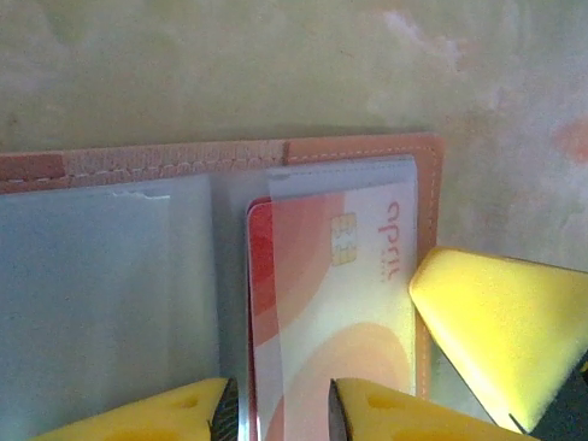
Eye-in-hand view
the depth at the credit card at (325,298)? 4.5 inches
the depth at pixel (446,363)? 6.4 inches
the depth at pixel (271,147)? 3.9 inches
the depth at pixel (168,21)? 3.2 inches
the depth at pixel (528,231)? 7.6 inches
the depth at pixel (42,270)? 2.7 inches
